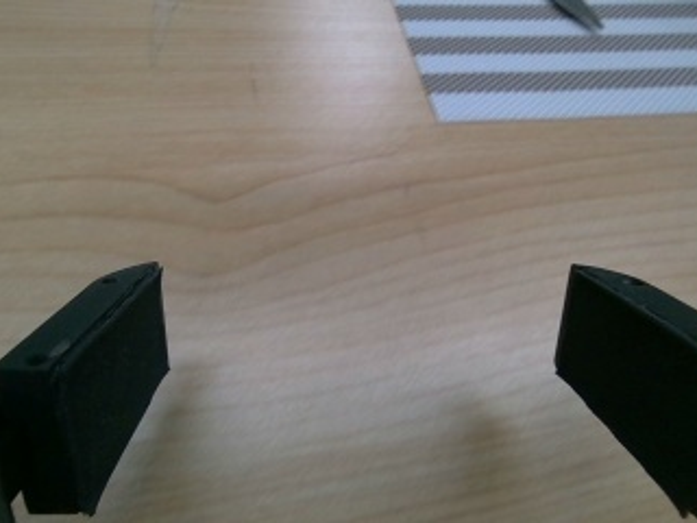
Input: Camera-to-point at (543, 136) range?
Output: 169 millimeters.
Input: The point at (16, 312) or the point at (136, 110): which one is farther away from the camera?
Output: The point at (136, 110).
Input: Could you work out the distance between the point at (543, 136) and the point at (447, 27)?
Output: 66 millimeters.
Input: Next, the distance between the point at (16, 312) and the point at (353, 242).
Output: 91 millimeters.
Input: How far does the point at (136, 110) sit from the point at (443, 234)?
Output: 109 millimeters.
Input: Depth reading at the point at (353, 242)?
Output: 137 millimeters.
Input: closer to camera: the point at (443, 234) or the point at (447, 27)?
Output: The point at (443, 234).
